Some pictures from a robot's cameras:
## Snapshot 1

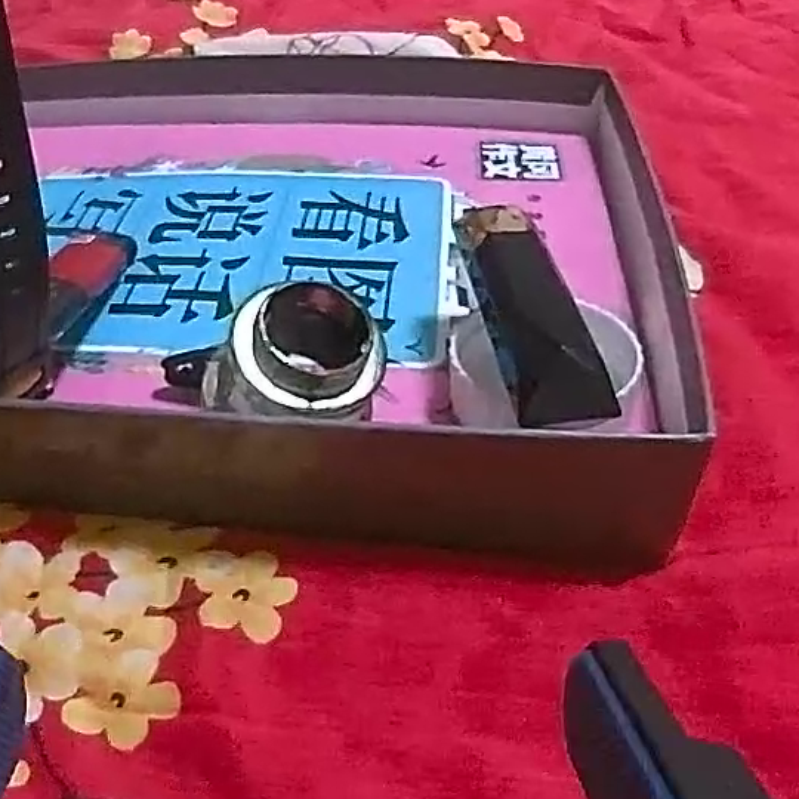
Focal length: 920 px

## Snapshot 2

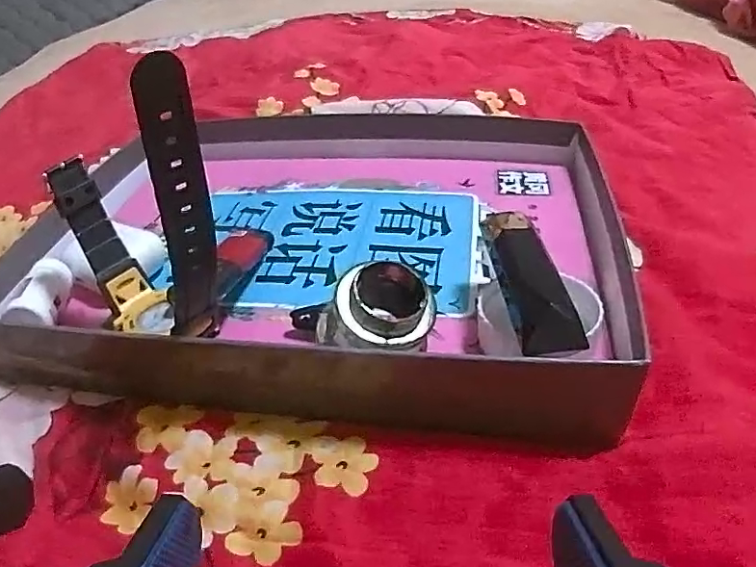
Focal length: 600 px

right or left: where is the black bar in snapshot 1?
Right.
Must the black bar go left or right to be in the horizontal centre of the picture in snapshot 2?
Left.
